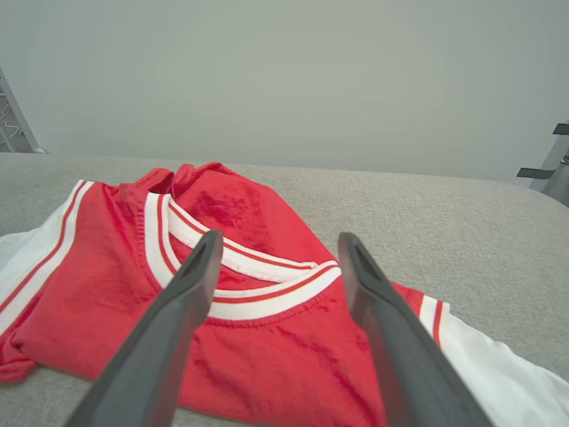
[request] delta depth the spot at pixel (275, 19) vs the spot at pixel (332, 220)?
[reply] 0.174 m
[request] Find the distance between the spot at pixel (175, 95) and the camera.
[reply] 0.590 m
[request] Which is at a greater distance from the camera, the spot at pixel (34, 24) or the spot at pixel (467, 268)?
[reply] the spot at pixel (34, 24)
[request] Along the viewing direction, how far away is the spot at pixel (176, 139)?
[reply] 0.651 m
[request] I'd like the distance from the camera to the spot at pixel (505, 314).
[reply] 0.227 m
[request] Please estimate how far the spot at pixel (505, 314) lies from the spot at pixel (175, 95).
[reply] 0.628 m
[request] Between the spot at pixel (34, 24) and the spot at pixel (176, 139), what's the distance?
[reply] 0.359 m
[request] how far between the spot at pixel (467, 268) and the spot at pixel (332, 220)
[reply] 0.129 m
